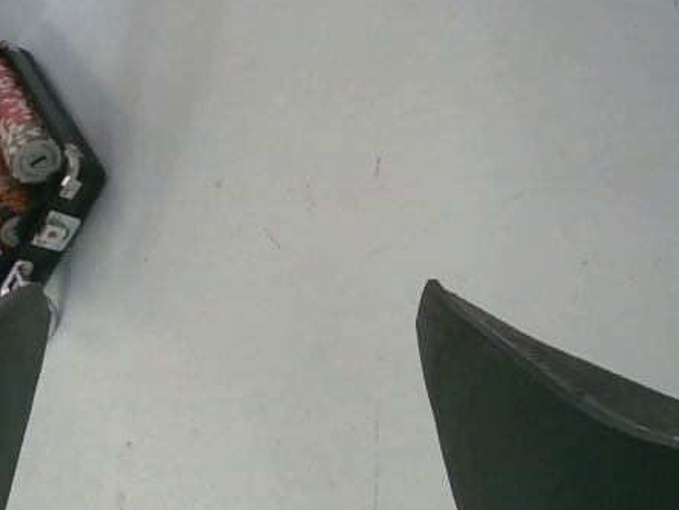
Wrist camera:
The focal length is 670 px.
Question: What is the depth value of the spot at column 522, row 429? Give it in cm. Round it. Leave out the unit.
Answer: 10

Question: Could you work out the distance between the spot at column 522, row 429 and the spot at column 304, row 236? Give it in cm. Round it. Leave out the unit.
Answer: 23

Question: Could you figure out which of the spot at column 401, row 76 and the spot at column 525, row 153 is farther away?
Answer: spot at column 401, row 76

